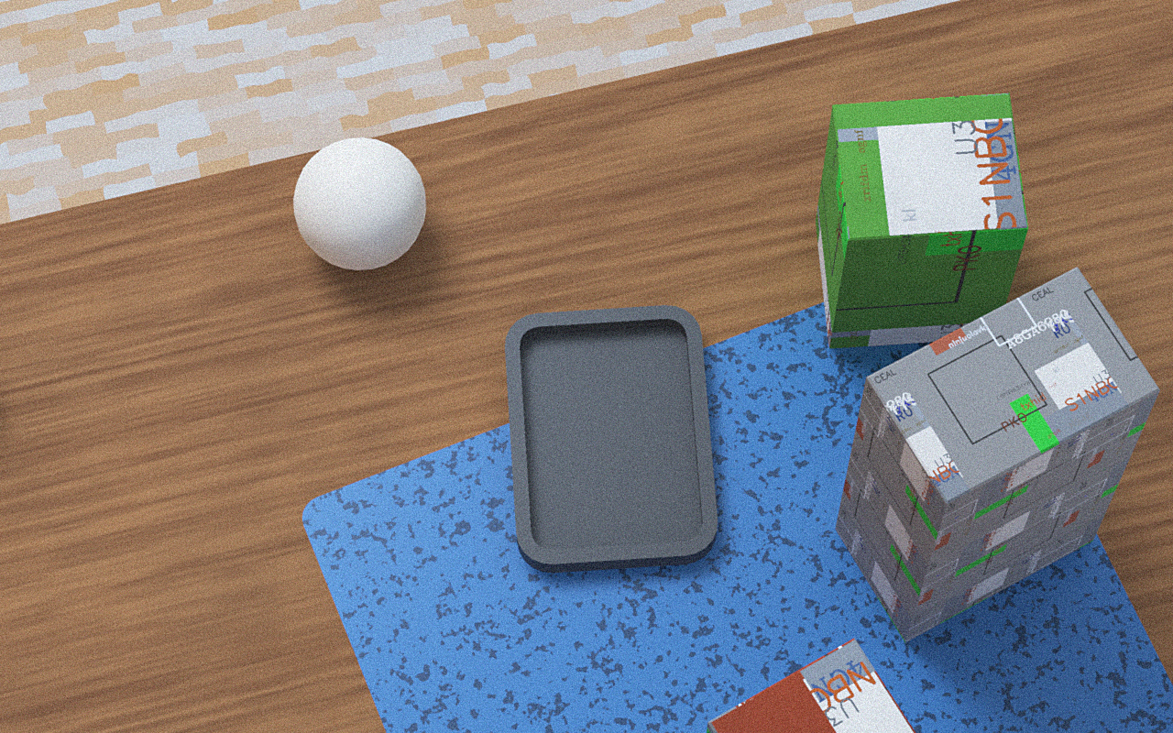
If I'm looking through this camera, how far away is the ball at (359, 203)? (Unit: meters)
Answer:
1.30
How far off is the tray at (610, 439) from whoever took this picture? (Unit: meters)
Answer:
1.31
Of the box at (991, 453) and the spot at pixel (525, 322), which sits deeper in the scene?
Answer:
spot at pixel (525, 322)
